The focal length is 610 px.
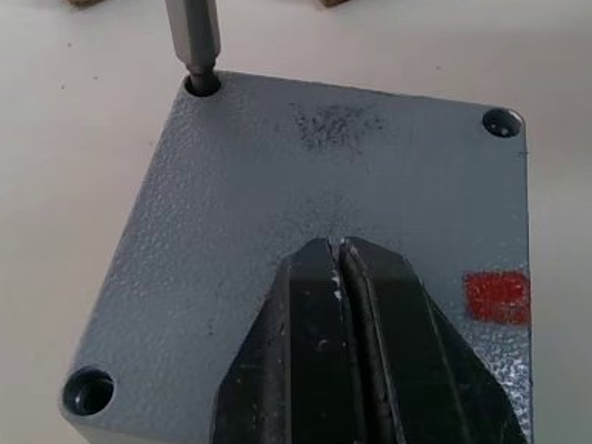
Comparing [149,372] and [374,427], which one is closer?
[374,427]

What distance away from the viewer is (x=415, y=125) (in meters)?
0.117

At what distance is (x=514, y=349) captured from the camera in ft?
0.304

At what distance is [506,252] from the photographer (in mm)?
104

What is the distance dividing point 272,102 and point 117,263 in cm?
4.4

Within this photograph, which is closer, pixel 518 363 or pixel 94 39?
pixel 518 363

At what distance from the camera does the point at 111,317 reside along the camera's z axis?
3.77 inches

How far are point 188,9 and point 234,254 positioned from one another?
0.149 feet

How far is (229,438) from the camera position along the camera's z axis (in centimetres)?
6.3

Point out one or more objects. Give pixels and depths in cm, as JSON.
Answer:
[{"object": "shallow square grey plastic lid", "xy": [308, 198], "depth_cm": 10.9}]

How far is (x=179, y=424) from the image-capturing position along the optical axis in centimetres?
8.9

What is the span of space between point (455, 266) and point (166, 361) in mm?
49

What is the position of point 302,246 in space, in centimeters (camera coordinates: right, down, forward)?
(0.1, 0.4, 10.4)

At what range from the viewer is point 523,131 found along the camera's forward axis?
0.119 metres

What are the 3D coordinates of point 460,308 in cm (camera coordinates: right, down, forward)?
(2.6, 1.4, 9.8)

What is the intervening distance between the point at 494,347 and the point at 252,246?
4.2cm

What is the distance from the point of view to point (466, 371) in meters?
0.069

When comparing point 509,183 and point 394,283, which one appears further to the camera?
point 509,183
